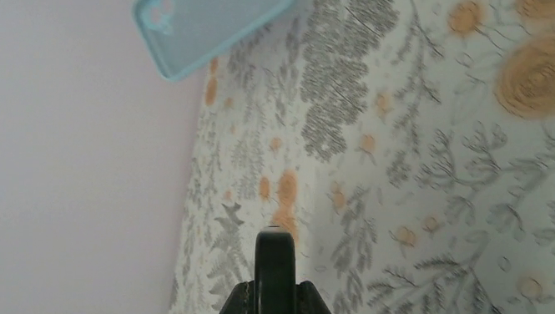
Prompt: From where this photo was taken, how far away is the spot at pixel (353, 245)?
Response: 25.0 centimetres.

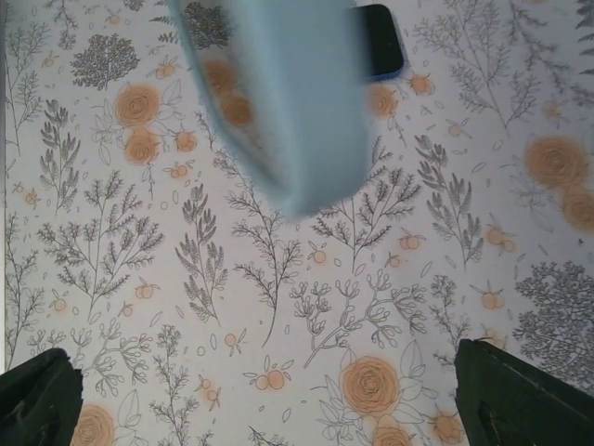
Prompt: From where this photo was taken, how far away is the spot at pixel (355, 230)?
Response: 30.7 centimetres.

